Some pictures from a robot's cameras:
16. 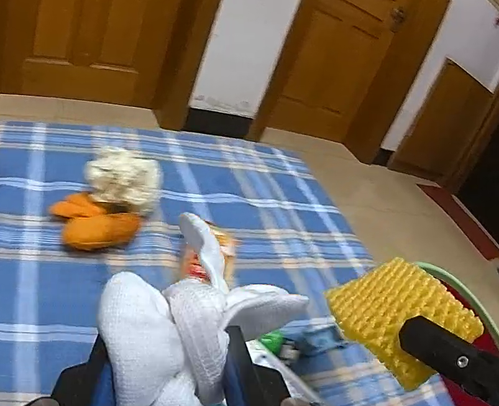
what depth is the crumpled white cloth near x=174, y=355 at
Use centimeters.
10
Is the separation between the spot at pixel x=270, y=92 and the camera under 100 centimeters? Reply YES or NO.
NO.
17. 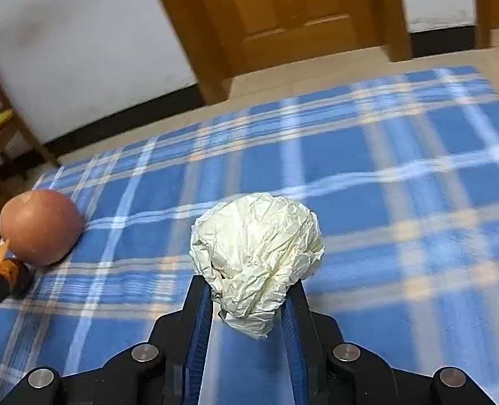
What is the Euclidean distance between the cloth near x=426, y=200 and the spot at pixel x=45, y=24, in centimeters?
173
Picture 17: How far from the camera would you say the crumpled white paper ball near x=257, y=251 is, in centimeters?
11
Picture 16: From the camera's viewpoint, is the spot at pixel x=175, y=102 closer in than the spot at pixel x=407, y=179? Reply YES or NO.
YES.
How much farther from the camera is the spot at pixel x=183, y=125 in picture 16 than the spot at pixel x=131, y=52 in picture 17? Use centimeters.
34
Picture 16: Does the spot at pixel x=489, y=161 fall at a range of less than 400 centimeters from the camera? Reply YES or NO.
YES.
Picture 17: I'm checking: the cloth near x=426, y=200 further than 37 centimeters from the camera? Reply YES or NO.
NO.
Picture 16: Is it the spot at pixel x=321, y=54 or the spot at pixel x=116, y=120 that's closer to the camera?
spot at pixel x=116, y=120
